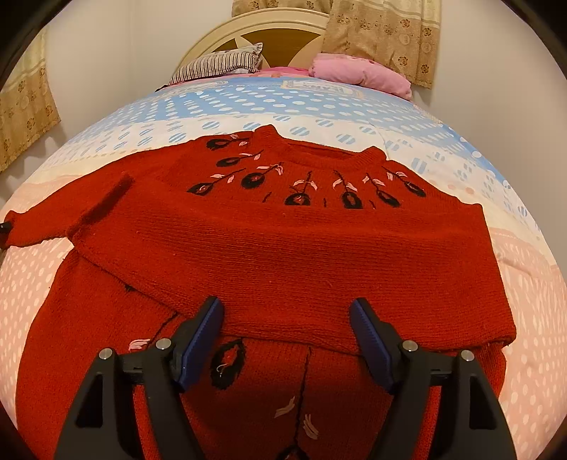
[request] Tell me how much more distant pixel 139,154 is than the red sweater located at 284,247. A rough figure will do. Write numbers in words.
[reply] One hundred nine millimetres
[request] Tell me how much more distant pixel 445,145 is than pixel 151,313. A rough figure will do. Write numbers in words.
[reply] Two hundred forty-nine millimetres
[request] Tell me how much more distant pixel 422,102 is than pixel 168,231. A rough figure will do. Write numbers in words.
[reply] One thousand nineteen millimetres
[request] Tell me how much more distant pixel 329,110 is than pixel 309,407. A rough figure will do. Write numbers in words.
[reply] Three hundred thirty millimetres
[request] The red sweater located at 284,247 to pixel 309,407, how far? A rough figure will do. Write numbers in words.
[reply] Eighty-nine millimetres
